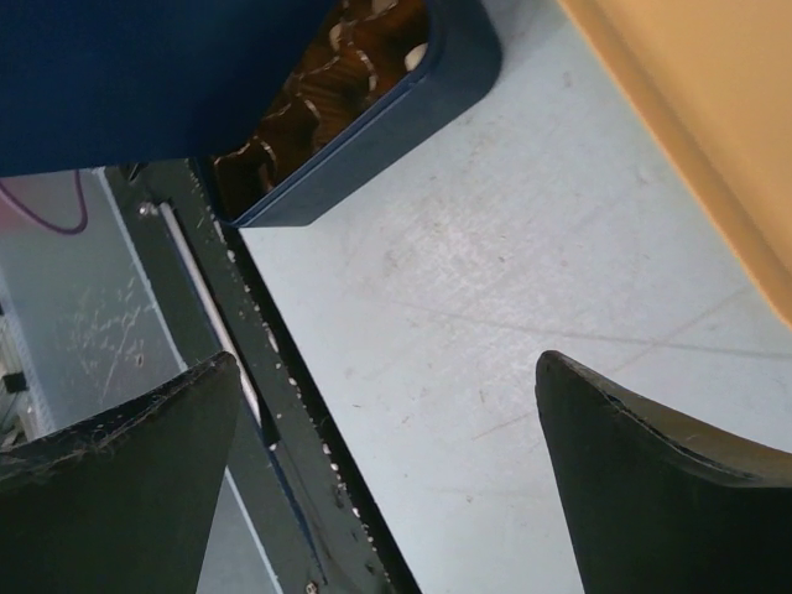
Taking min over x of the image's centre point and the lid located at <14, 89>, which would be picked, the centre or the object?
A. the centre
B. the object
B
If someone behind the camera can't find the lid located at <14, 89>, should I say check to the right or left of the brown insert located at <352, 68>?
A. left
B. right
A
